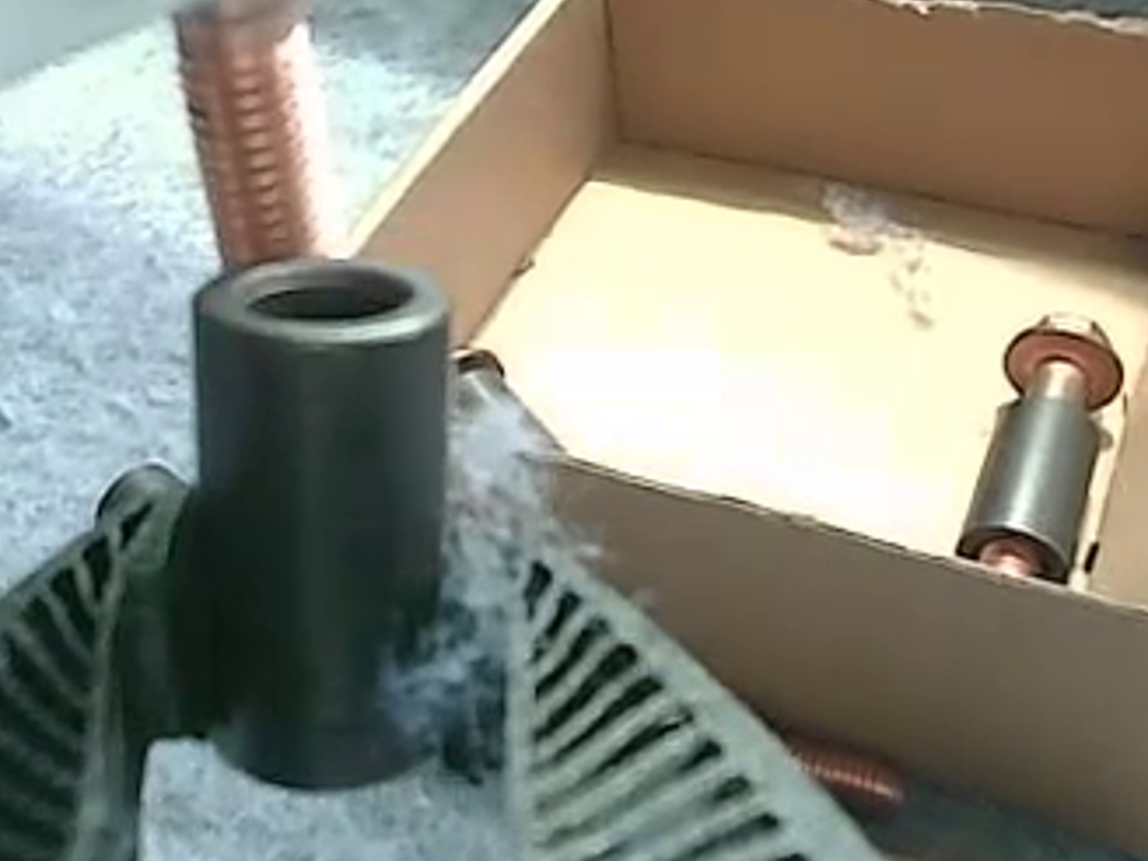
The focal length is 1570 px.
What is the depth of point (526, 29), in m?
0.333
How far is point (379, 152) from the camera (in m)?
0.398
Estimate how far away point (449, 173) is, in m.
0.306
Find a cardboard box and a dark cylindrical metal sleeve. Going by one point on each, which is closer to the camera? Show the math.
Cardboard box: pixel (747, 204), depth ~ 35.8 cm
Dark cylindrical metal sleeve: pixel (320, 516), depth ~ 10.6 cm
Compare the depths: 10.6 < 35.8
Closer to the camera: dark cylindrical metal sleeve
